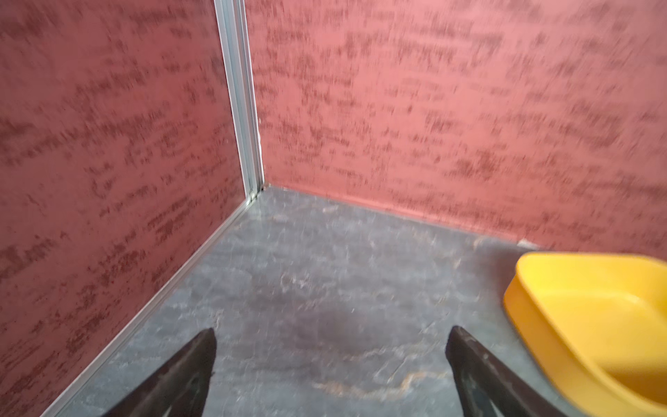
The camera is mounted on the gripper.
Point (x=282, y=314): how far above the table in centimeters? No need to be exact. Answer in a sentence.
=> It's 0 centimeters up.
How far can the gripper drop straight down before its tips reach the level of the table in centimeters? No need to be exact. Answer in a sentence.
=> I'd estimate 19 centimeters.
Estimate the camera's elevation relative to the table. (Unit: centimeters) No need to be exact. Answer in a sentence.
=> The camera is at 28 centimeters.
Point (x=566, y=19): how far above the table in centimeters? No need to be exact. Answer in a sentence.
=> Its height is 30 centimeters.
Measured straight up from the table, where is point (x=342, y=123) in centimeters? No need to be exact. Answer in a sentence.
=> It's 14 centimeters up.
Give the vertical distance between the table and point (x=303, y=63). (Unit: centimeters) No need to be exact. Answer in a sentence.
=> It's 22 centimeters up.
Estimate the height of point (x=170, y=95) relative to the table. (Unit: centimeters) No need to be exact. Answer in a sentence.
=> It's 19 centimeters up.
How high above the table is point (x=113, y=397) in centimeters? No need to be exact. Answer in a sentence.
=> It's 0 centimeters up.
